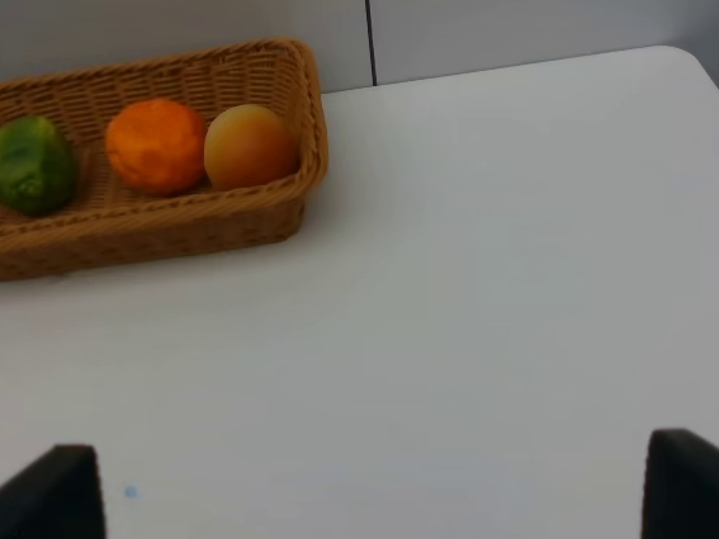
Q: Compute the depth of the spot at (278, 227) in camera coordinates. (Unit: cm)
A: Roughly 53.6 centimetres.
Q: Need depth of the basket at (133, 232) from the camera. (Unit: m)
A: Roughly 0.507 metres.
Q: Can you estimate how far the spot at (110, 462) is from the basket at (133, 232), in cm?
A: Roughly 15.1 centimetres.
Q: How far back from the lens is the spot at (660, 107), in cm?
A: Roughly 62.2 centimetres.
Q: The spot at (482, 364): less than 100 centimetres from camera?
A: Yes.
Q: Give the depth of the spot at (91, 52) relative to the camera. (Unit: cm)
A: Roughly 63.0 centimetres.
